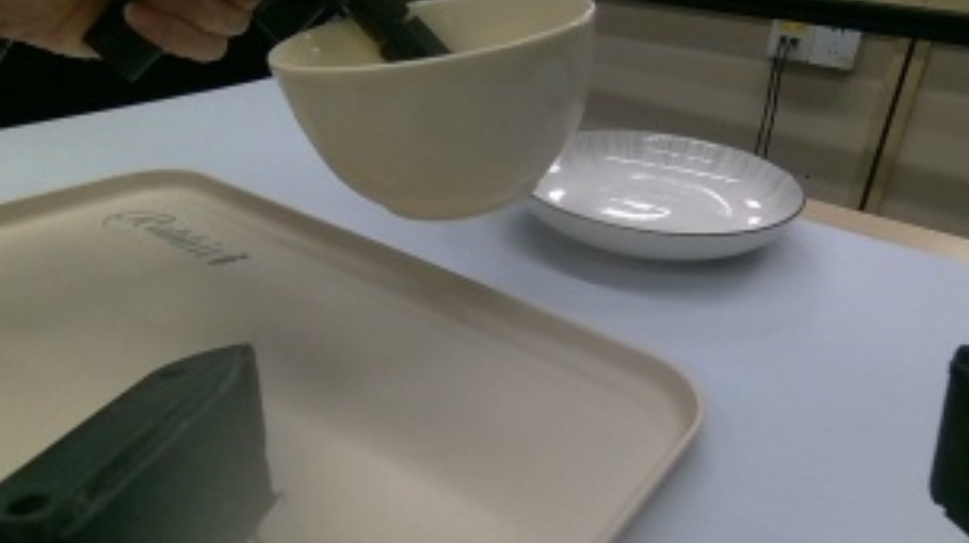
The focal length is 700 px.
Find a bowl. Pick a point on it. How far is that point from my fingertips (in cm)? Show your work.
Where the fingertips would meet: pixel (590, 375), depth ≈ 11.2 cm
Bowl: pixel (439, 132), depth ≈ 23.6 cm
Ahead = object depth - fingertip depth = 23.6 - 11.2 = 12.4 cm
Right of the fingertips ≈ -4.1 cm
Down from the fingertips ≈ -7.4 cm
Total distance = √(ahead² + right² + down²) = √(12.4² + (-4.1)² + (-7.4)²) = 15.0 cm
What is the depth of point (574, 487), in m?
0.236
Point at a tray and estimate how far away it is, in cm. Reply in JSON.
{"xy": [484, 432], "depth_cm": 25.7}
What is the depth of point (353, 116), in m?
0.237
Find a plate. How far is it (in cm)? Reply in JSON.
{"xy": [657, 196], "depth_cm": 45.8}
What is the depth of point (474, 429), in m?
0.258
